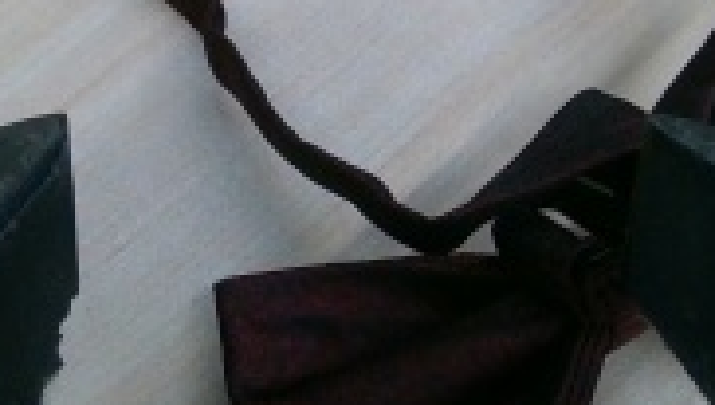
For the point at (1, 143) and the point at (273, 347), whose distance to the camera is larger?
The point at (273, 347).
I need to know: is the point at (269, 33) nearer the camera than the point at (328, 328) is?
No.
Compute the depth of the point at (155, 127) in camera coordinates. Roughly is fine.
149 mm.
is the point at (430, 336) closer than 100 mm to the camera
No.
